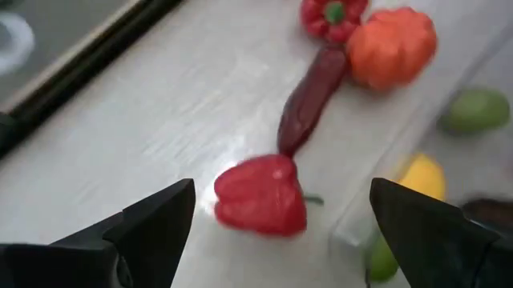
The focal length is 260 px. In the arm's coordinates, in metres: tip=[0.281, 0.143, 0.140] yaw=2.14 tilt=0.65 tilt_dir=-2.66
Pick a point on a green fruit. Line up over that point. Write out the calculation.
Green fruit: pixel (478, 112)
Spot straight below the gripper: (265, 207)
Gap right in the picture ≈ 0.199 m
Gap up in the picture ≈ 0.086 m
Picture right, in the arm's axes = (cos(yaw), sin(yaw)) = (cos(2.14), sin(2.14)) = (-0.539, 0.842)
Picture up, in the arm's axes = (-sin(yaw), cos(yaw)) = (-0.842, -0.539)
Move = gap right × picture right + gap up × picture up = 0.199 × (-0.539, 0.842) + 0.086 × (-0.842, -0.539) = (-0.180, 0.121) m
New position = tip + move = (0.281, 0.143) + (-0.180, 0.121) = (0.101, 0.264) m
Distance to move = √((-0.180)² + 0.121²) = 0.217 m
Lined up already (within 0.02 m)? 0.217 ≥ 0.02, so no
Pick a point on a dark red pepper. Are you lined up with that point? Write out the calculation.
Dark red pepper: pixel (317, 86)
Spot straight below the gripper: (265, 207)
Gap right in the picture ≈ 0.054 m
Gap up in the picture ≈ 0.115 m
Picture right, in the arm's axes = (cos(yaw), sin(yaw)) = (cos(2.14), sin(2.14)) = (-0.539, 0.842)
Picture up, in the arm's axes = (-sin(yaw), cos(yaw)) = (-0.842, -0.539)
Move = gap right × picture right + gap up × picture up = 0.054 × (-0.539, 0.842) + 0.115 × (-0.842, -0.539) = (-0.126, -0.017) m
New position = tip + move = (0.281, 0.143) + (-0.126, -0.017) = (0.155, 0.126) m
Distance to move = √((-0.126)² + (-0.017)²) = 0.127 m
Lined up (within 0.02 m)? 0.127 ≥ 0.02, so no
